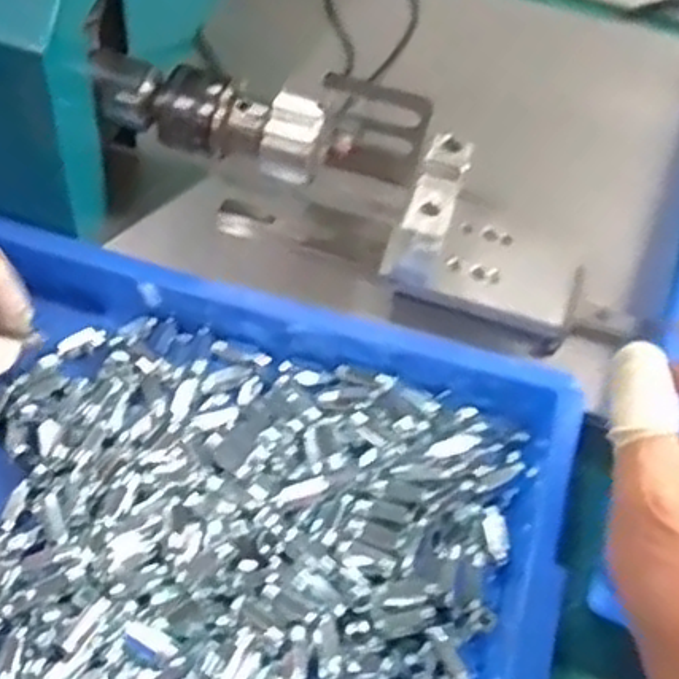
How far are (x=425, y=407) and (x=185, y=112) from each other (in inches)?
7.41

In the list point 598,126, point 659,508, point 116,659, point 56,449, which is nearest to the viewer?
point 659,508

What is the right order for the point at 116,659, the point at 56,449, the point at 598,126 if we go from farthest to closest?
1. the point at 598,126
2. the point at 56,449
3. the point at 116,659

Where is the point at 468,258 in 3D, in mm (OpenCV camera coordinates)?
(63, -39, 501)

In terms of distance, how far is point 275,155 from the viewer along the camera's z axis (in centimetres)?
46.8

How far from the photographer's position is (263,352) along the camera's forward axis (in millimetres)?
515

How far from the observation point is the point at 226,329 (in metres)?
0.519

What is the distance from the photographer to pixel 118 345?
505 mm

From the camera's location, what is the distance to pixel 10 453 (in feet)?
1.524

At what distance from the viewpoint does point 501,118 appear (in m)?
0.617

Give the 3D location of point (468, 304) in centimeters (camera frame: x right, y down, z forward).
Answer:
(6.2, -1.6, 49.1)

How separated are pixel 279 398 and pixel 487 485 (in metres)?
0.112

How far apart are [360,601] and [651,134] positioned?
1.122ft

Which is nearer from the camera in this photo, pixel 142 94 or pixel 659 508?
pixel 659 508

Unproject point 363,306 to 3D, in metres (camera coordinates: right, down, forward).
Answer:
(0.012, -0.017, 0.528)

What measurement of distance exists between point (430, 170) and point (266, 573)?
8.22 inches

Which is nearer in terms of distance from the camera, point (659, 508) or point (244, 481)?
point (659, 508)

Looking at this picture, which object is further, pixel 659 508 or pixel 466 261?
pixel 466 261

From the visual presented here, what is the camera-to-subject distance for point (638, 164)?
1.974ft

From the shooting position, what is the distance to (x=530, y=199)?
0.590 m

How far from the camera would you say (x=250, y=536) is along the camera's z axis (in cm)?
45.0

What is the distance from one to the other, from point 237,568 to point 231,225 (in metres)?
0.186

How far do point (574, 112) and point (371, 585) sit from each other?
331 mm
